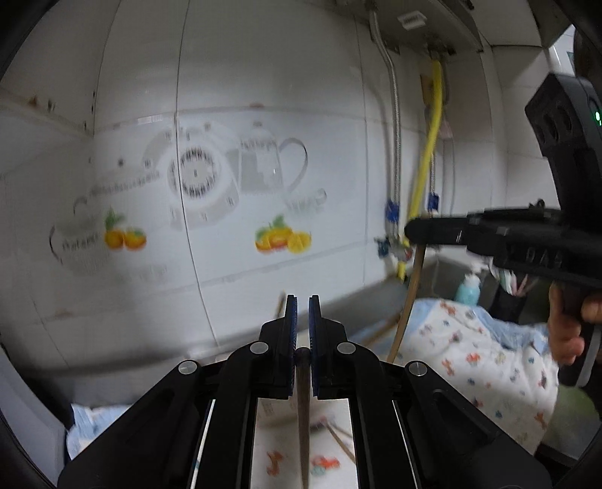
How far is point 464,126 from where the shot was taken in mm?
457

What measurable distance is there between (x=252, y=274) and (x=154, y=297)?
0.534 feet

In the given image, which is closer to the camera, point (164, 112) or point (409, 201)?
point (164, 112)

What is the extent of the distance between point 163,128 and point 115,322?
297 mm

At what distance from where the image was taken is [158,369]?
0.934 ft

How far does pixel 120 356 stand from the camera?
0.886 ft

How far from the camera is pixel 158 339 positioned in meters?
0.305

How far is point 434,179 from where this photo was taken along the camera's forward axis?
47.7cm

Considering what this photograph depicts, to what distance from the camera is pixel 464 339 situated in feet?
1.410

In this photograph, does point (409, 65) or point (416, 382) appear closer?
point (416, 382)

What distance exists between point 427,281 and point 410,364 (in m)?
0.657

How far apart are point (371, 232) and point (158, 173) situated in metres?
0.408

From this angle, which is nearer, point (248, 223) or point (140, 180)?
point (140, 180)

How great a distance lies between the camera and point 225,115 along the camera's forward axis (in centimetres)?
27.3

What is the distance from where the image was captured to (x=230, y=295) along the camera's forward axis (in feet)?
1.157

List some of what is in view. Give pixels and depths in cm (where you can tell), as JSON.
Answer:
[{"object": "dark chopstick", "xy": [303, 406]}, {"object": "cloth", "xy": [470, 361], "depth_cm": 36.3}]

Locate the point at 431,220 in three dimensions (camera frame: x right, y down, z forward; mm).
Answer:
(82, -15, 132)

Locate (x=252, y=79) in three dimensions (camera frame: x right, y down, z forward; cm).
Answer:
(-7.5, -24.0, 27.2)
